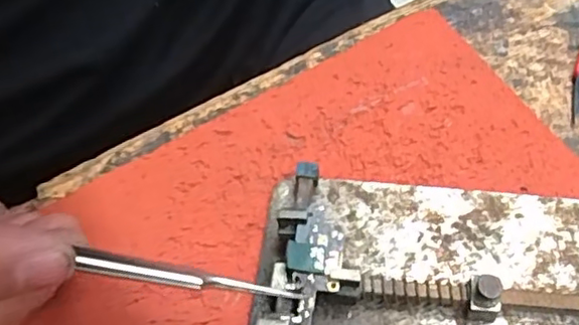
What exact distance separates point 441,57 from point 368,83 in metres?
0.033

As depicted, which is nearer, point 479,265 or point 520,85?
point 479,265

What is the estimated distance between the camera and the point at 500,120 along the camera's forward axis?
230 mm

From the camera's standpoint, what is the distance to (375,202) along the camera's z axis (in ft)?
0.702

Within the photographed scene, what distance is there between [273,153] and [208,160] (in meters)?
0.023

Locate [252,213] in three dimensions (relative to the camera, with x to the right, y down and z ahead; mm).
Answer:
(-12, 18, 221)

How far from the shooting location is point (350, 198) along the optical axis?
21.6 centimetres

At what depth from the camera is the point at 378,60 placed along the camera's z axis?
0.248m

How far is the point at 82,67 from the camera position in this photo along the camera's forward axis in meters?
0.321

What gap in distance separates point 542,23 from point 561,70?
27 millimetres

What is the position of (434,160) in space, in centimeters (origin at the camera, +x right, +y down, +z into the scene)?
(5.4, -0.1, 22.4)

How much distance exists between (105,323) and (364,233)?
0.086 meters

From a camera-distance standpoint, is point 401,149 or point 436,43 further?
point 436,43

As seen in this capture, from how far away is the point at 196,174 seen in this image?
23.0 centimetres

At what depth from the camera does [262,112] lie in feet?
0.790

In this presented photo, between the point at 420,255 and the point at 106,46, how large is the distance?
19.6cm

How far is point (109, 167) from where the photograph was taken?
0.793 ft

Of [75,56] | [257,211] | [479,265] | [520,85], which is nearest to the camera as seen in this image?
[479,265]

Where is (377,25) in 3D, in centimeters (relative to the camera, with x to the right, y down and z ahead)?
(3.8, -5.9, 26.4)

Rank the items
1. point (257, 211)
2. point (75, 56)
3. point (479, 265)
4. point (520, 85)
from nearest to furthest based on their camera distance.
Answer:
point (479, 265) → point (257, 211) → point (520, 85) → point (75, 56)

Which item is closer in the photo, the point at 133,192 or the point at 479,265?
the point at 479,265

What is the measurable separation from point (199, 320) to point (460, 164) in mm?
105

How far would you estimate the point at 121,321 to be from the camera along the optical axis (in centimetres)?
20.7
